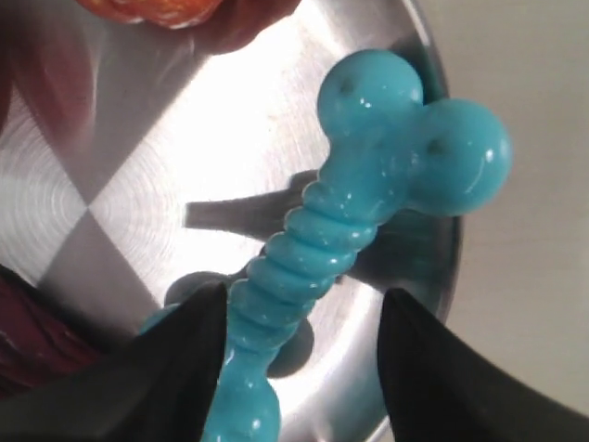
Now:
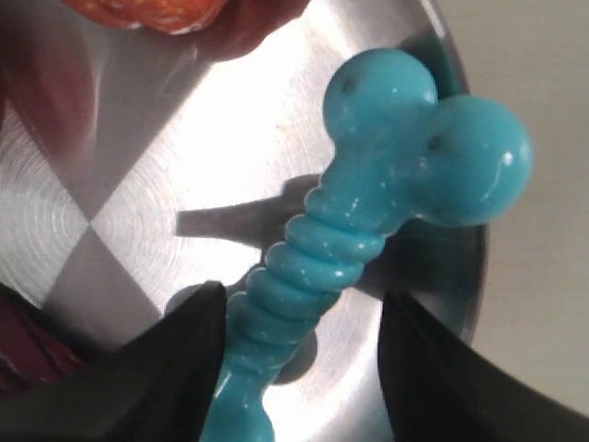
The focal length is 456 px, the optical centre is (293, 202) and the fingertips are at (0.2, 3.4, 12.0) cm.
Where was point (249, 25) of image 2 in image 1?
[245, 21]
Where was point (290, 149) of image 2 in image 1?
[281, 136]
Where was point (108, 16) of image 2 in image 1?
[112, 10]
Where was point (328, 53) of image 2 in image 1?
[318, 48]
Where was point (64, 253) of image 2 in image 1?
[62, 235]
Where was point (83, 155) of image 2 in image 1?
[83, 142]
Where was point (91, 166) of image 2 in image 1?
[90, 152]
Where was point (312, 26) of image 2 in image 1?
[303, 23]
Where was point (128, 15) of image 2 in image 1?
[131, 10]
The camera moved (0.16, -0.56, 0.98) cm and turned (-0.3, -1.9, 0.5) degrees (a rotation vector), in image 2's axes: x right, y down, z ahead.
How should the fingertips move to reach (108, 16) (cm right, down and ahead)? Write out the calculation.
Match in image 1: (112, 10)
Lens distortion: small
With the camera's turn undone = (112, 10) rotated by (0.3, 1.9, -0.5) degrees = (127, 11)
Shift in x = 127 - 108 = 19 px
Pixels from centre = 127 - 293 = -166 px
Depth = (focal length × move right - pixels from centre × move ahead) / shift = (456 × 0.16 - (-166) × 0.98) / 19 = (72.96 - (-162.68)) / 19 = 235.64 / 19 = 12.4 cm
Right of the camera = (x - centre x) × depth / focal length = (108 - 293) × 12.4 / 456 = -5.0 cm
Down from the camera = (y - centre y) × depth / focal length = (16 - 202) × 12.4 / 456 = -5.1 cm
Offset = (right, down, depth) - fingertips = (-5.0, -5.1, 12.4) - (0.2, 3.4, 12.0) = (-5.2, -8.5, 0.4) cm
Between the fingers? no
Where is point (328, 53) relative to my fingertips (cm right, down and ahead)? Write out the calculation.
Match in image 1: (318, 48)
Lens distortion: small
With the camera's turn undone = (318, 48) rotated by (0.3, 1.9, -0.5) degrees = (332, 45)
Shift in y = 45 - 53 = -8 px, too small to triangulate
Depth by eye ≈ 14.1 cm
Right of the camera = (x - centre x) × depth / focal length = (328 - 293) × 14.1 / 456 = 1.1 cm
Down from the camera = (y - centre y) × depth / focal length = (53 - 202) × 14.1 / 456 = -4.6 cm
Offset = (right, down, depth) - fingertips = (1.1, -4.6, 14.1) - (0.2, 3.4, 12.0) = (0.9, -8.0, 2.1) cm
Between the fingers? no
